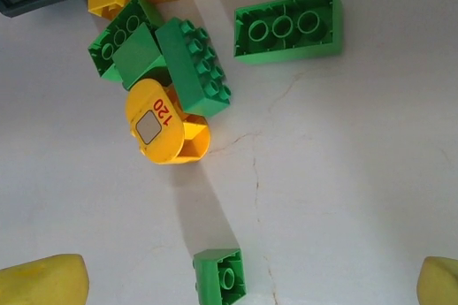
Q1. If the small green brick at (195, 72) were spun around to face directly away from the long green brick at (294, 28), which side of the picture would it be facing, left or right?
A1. Left.

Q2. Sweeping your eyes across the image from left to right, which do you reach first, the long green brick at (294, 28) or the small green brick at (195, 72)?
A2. The small green brick.

